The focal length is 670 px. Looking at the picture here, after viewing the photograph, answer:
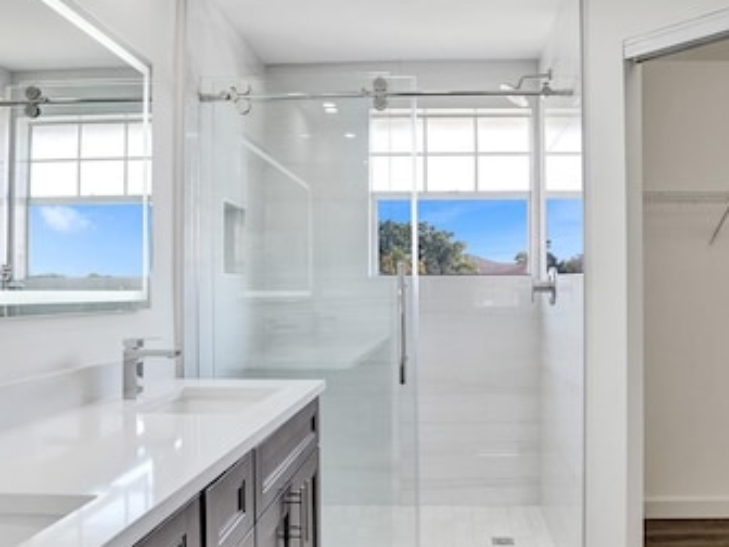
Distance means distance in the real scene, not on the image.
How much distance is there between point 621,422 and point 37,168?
2.02m

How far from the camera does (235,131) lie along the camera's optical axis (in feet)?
9.60

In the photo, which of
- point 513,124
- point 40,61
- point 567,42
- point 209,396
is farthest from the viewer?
point 513,124

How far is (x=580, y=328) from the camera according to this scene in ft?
8.37

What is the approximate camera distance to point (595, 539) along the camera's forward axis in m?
2.48

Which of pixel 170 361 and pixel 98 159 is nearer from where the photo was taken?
pixel 98 159

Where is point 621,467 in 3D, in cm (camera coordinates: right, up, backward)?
(95, -71, -238)

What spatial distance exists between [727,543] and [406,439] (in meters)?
1.65

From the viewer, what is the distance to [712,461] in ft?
11.1

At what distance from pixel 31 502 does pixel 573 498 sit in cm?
214

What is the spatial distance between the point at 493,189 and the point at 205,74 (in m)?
1.49

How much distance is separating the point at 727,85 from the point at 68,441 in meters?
3.45

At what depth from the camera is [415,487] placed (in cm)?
289

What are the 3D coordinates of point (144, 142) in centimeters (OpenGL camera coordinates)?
(-71, 43, -228)

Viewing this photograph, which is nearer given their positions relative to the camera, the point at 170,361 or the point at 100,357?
the point at 100,357

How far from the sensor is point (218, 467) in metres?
1.34

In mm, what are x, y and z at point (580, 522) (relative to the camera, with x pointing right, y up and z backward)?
(845, -967, -2536)

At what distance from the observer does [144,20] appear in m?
2.34

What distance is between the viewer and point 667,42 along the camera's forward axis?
2260mm

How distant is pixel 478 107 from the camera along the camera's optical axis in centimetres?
326

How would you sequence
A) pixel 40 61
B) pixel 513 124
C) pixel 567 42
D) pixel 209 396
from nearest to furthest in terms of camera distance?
1. pixel 40 61
2. pixel 209 396
3. pixel 567 42
4. pixel 513 124

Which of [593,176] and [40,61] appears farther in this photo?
[593,176]

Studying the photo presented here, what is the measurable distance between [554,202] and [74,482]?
235 cm
